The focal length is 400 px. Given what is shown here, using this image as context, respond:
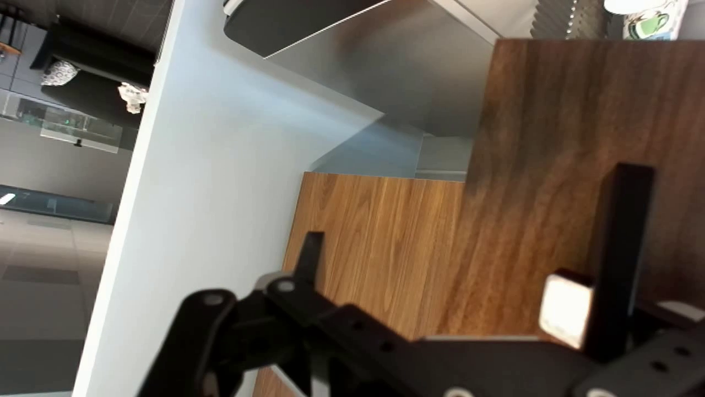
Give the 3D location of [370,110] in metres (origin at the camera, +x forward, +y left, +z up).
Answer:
(1.006, -0.036, 0.222)

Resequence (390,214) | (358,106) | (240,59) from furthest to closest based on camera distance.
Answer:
(358,106) → (240,59) → (390,214)

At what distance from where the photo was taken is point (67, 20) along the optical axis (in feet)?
15.385

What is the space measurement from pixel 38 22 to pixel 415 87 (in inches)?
239.70

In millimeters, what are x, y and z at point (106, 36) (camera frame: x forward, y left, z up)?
(4924, 3049, 1978)

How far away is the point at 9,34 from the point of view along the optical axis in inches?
195.37

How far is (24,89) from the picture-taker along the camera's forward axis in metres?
5.112

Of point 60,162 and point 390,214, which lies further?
point 60,162

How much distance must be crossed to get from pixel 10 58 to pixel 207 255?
6.112 meters

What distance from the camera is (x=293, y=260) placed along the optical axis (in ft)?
2.751

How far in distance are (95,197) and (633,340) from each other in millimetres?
6898

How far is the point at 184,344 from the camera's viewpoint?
9.1cm

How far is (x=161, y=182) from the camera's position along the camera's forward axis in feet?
2.421

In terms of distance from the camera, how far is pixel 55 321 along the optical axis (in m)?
2.638

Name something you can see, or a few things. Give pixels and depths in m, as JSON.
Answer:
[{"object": "pale wall", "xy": [221, 165], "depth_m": 0.795}]

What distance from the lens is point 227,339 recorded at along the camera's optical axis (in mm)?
98

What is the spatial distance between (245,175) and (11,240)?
503.4 centimetres

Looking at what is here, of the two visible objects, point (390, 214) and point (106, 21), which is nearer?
point (390, 214)
